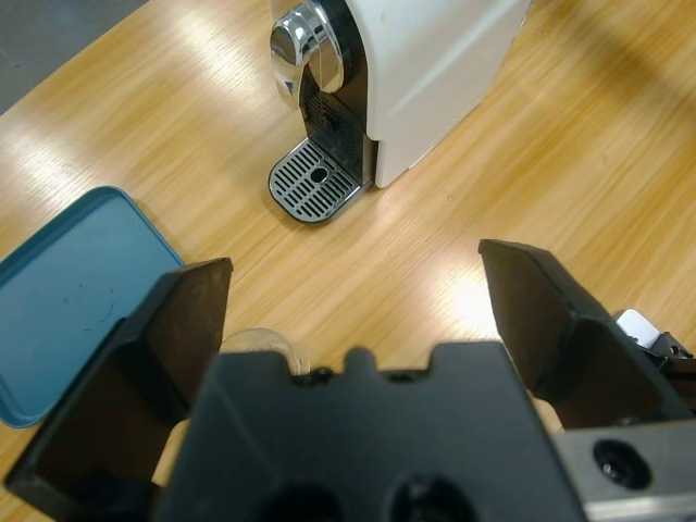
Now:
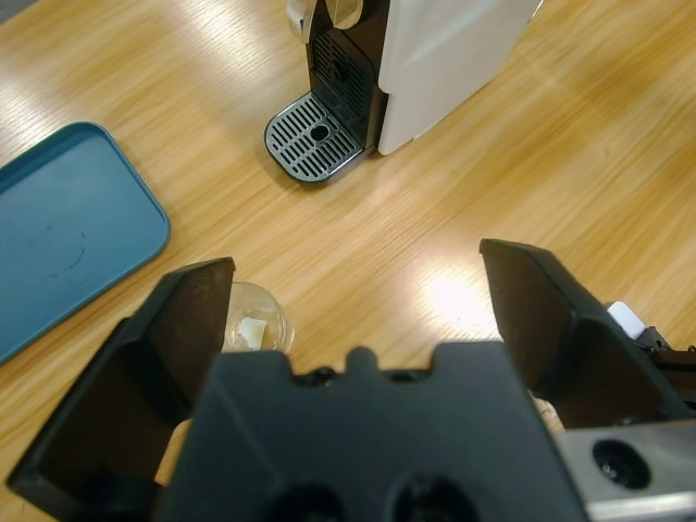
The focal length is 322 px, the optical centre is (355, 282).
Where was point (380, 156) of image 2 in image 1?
[378, 189]
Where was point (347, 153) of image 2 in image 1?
[346, 191]
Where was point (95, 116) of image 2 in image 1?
[113, 179]
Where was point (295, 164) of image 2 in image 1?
[298, 207]
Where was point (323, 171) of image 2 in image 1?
[325, 210]
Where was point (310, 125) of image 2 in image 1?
[309, 169]
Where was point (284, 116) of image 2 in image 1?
[285, 163]
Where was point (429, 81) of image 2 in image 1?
[416, 120]
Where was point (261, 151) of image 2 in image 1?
[266, 197]
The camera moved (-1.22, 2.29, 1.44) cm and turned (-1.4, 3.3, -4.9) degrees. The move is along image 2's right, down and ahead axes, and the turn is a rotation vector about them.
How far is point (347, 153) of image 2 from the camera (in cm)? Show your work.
In image 1: (346, 191)
Lens distortion: small
Corrected for the turn = (346, 191) rotated by (1.4, -3.3, 4.9) degrees = (336, 181)
Shift in y = 181 − 153 = 28 px
Pixels from centre = 181 − 282 = -101 px
Depth = (focal length × move down − pixels from centre × move ahead) ÷ shift = (322 × 2.29 − (-101) × 1.44) ÷ 28 = (737.38 − (-145.44)) ÷ 28 = 882.82 ÷ 28 = 31.5 cm
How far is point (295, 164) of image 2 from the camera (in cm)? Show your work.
In image 1: (298, 207)
Lens distortion: small
Corrected for the turn = (298, 207) rotated by (1.4, -3.3, 4.9) degrees = (285, 192)
Shift in y = 192 − 164 = 28 px
Pixels from centre = 192 − 282 = -90 px
Depth = (focal length × move down − pixels from centre × move ahead) ÷ shift = (322 × 2.29 − (-90) × 1.44) ÷ 28 = (737.38 − (-129.6)) ÷ 28 = 866.98 ÷ 28 = 31.0 cm
